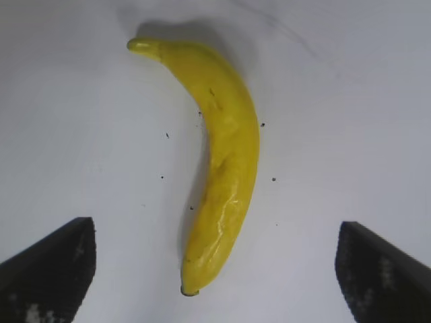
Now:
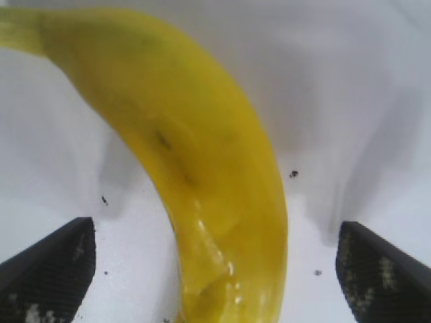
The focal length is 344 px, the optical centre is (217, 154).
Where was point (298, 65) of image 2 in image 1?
[267, 70]
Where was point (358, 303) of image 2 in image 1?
on the gripper
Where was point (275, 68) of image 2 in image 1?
[256, 71]
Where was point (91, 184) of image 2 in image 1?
[159, 126]
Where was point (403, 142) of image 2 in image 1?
[316, 111]
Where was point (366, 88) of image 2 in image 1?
[298, 83]
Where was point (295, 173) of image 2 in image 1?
[265, 125]
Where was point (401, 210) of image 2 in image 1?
[317, 148]
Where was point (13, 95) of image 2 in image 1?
[125, 77]
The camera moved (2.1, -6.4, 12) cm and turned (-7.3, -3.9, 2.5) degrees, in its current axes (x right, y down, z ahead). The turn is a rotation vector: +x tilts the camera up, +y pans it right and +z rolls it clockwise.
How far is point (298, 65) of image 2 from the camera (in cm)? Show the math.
Same point in image 1: (267, 70)
Lens distortion: small
Without the rotation = (267, 70) rotated by (7.3, 3.9, -2.5) degrees = (289, 18)
Shift in y = 18 - 65 = -47 px
Pixels from centre = 18 - 154 = -136 px
Depth = (focal length * move down - pixels from centre * move ahead) / shift = (344 * (-6.4) - (-136) * 12) / (-47) = (-2201.6 - (-1632)) / (-47) = -569.6 / (-47) = 12.1 cm
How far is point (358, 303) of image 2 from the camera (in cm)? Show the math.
Same point in image 1: it moves with the camera, so can't triangulate
Depth: about 10.7 cm
